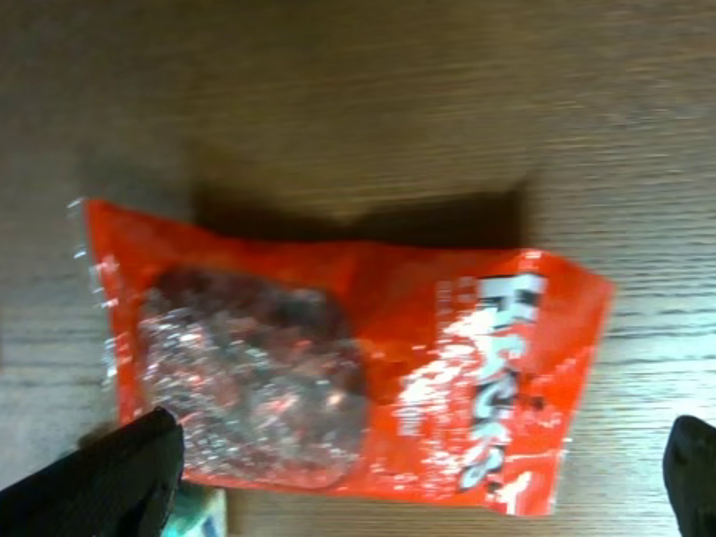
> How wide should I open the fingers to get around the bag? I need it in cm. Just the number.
8.5
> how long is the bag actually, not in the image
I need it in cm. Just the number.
15.0
